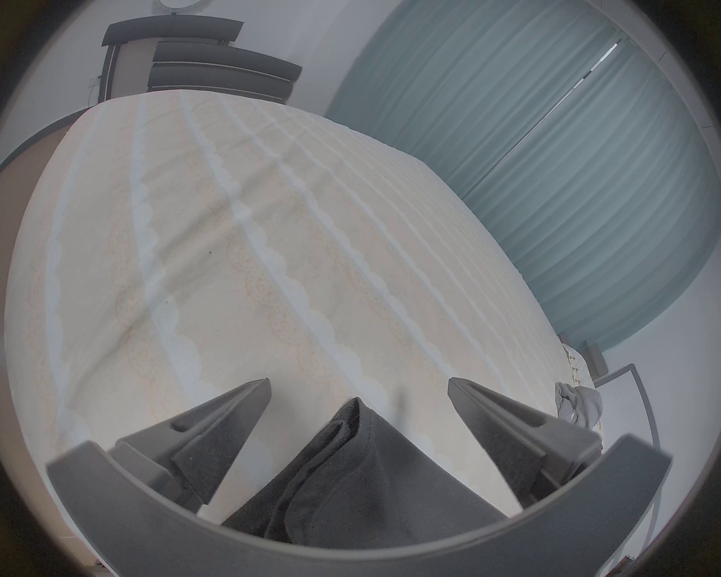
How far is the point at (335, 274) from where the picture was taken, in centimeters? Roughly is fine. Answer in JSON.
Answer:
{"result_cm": 16}
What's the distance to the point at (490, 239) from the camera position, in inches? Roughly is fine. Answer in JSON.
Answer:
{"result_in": 33}
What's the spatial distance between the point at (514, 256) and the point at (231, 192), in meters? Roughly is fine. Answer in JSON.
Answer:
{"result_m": 1.58}
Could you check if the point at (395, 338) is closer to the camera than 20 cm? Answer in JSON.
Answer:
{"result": true}
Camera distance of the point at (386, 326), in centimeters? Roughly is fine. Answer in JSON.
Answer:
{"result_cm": 16}
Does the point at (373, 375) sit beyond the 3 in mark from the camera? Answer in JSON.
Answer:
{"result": true}
